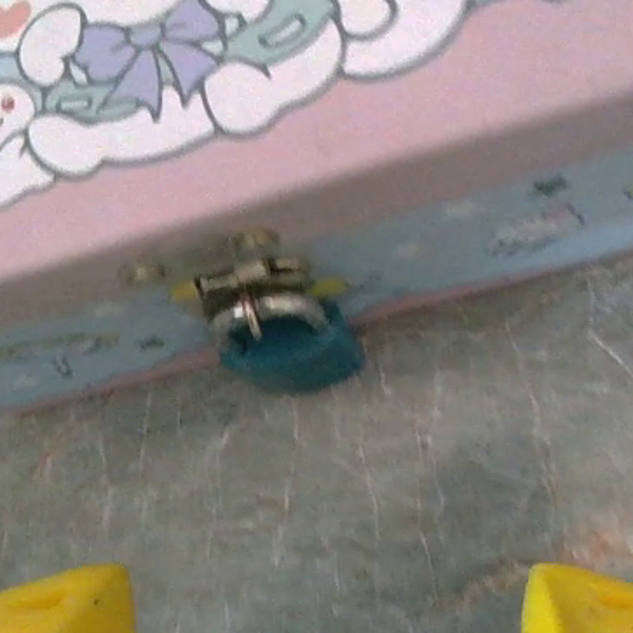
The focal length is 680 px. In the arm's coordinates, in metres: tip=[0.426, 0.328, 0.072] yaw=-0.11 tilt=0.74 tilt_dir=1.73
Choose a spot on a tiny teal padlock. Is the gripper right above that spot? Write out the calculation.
Tiny teal padlock: at (292, 351)
Where the gripper would land: (386, 568)
Offset right in the picture ≈ -0.013 m
Offset up in the picture ≈ 0.041 m
Picture right, in the arm's axes = (cos(yaw), sin(yaw)) = (cos(-0.11), sin(-0.11)) = (0.994, -0.110)
Picture up, in the arm's axes = (-sin(yaw), cos(yaw)) = (0.110, 0.994)
Move = offset right × picture right + offset up × picture up = -0.013 × (0.994, -0.110) + 0.041 × (0.110, 0.994) = (-0.008, 0.042) m
Target = tip + move = (0.426, 0.328) + (-0.008, 0.042) = (0.418, 0.370) m
Distance to move = √((-0.008)² + 0.042²) = 0.043 m
Lined up (within 0.02 m)? 0.043 ≥ 0.02, so no
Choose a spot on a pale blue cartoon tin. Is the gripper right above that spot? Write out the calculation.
Pale blue cartoon tin: at (496, 84)
Where the gripper would land: (386, 568)
Offset right in the picture ≈ 0.027 m
Offset up in the picture ≈ 0.059 m
Picture right, in the arm's axes = (cos(yaw), sin(yaw)) = (cos(-0.11), sin(-0.11)) = (0.994, -0.110)
Picture up, in the arm's axes = (-sin(yaw), cos(yaw)) = (0.110, 0.994)
Move = offset right × picture right + offset up × picture up = 0.027 × (0.994, -0.110) + 0.059 × (0.110, 0.994) = (0.033, 0.056) m
Target = tip + move = (0.426, 0.328) + (0.033, 0.056) = (0.459, 0.384) m
Distance to move = √(0.033² + 0.056²) = 0.065 m
Lined up (within 0.02 m)? 0.065 ≥ 0.02, so no
